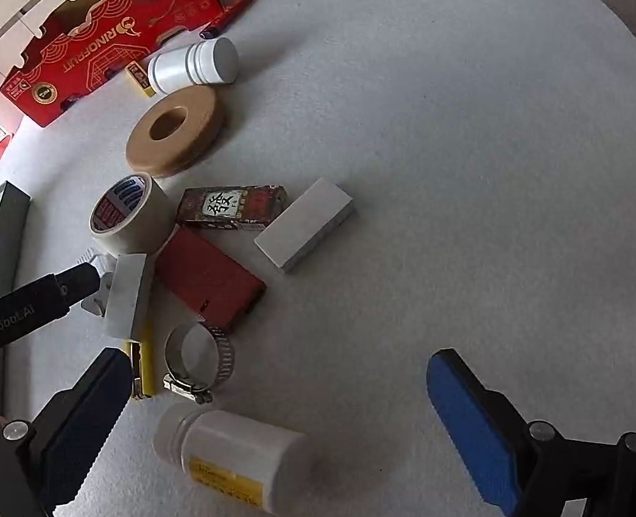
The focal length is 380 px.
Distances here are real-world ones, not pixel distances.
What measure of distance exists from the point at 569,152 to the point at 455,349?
0.409 feet

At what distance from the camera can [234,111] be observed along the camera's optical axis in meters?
0.249

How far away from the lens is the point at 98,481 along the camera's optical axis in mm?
162

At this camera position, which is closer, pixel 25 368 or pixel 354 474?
pixel 354 474

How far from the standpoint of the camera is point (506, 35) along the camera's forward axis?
0.211m

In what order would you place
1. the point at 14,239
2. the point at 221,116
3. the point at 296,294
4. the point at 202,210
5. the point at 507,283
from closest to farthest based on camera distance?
1. the point at 507,283
2. the point at 296,294
3. the point at 202,210
4. the point at 221,116
5. the point at 14,239

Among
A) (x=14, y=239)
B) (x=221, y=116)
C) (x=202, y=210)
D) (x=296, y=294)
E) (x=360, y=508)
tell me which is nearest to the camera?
(x=360, y=508)

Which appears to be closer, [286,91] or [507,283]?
[507,283]

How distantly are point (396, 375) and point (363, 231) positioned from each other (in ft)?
0.232

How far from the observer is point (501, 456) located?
6.8cm

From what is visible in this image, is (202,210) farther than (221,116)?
No

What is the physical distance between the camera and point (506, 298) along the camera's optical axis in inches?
5.91

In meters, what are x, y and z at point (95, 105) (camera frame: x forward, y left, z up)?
(0.339, 0.244, 0.171)

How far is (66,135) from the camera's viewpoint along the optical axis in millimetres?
335

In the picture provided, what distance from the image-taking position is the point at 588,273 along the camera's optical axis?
142 mm

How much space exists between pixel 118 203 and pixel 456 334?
21.3cm

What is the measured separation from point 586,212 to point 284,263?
6.11 inches

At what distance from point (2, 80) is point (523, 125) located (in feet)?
5.761

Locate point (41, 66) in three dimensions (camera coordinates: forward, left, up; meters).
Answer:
(0.299, 0.310, 0.219)

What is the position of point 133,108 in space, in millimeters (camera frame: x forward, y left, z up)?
(303, 172, 142)

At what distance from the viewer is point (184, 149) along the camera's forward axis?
22.6 cm

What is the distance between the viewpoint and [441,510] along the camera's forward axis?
0.399ft
